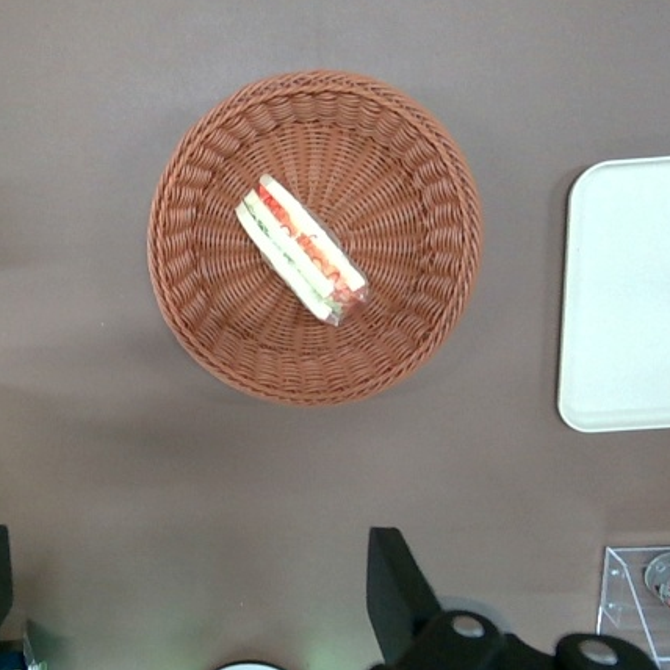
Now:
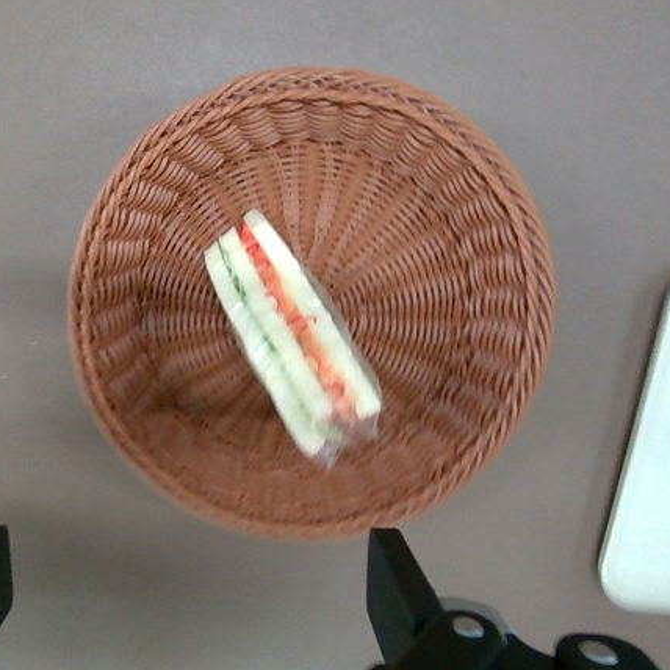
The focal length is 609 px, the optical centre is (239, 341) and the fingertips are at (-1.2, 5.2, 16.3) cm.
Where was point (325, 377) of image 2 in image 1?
[326, 270]
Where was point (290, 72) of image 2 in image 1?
[276, 78]
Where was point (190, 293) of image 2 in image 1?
[228, 241]
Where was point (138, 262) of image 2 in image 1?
[190, 224]
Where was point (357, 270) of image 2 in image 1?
[342, 206]
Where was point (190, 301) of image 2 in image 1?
[229, 247]
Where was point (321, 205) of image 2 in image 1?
[311, 165]
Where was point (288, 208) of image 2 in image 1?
[288, 171]
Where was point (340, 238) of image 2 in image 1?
[327, 186]
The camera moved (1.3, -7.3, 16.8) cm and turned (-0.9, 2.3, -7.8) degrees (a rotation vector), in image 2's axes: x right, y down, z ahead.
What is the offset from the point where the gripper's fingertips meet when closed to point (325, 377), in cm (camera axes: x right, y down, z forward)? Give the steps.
Same point in image 1: (326, 270)
Lens distortion: small
Corrected for the turn = (326, 270) rotated by (0.9, -2.3, 7.8) degrees = (311, 271)
Disparity in y = 271 − 377 = -106 px
Pixels from centre = 271 − 341 = -70 px
Depth = (focal length × move down − pixels from centre × move ahead) ÷ disparity = (609 × (-7.3) − (-70) × 16.8) ÷ (-106) = (-4445.7 − (-1176)) ÷ (-106) = -3269.7 ÷ (-106) = 30.8 cm
Right of the camera = (x − centre x) × depth ÷ focal length = (325 − 239) × 30.8 ÷ 609 = 4.3 cm
Down from the camera = (y − centre y) × depth ÷ focal length = (377 − 341) × 30.8 ÷ 609 = 1.8 cm
Offset = (right, down, depth) − fingertips = (4.3, 1.8, 30.8) − (-1.2, 5.2, 16.3) = (5.5, -3.4, 14.5) cm
Between the fingers? no
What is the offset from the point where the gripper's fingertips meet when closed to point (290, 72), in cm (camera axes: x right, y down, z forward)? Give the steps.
Same point in image 1: (276, 78)
Lens distortion: small
Corrected for the turn = (276, 78) rotated by (0.9, -2.3, 7.8) degrees = (288, 73)
Disparity in x = 288 − 290 = -2 px, too small to triangulate
Depth ≈ 32.7 cm
Right of the camera = (x − centre x) × depth ÷ focal length = (290 − 239) × 32.7 ÷ 609 = 2.7 cm
Down from the camera = (y − centre y) × depth ÷ focal length = (72 − 341) × 32.7 ÷ 609 = -14.4 cm
Offset = (right, down, depth) − fingertips = (2.7, -14.4, 32.7) − (-1.2, 5.2, 16.3) = (3.9, -19.6, 16.4) cm
Between the fingers? no
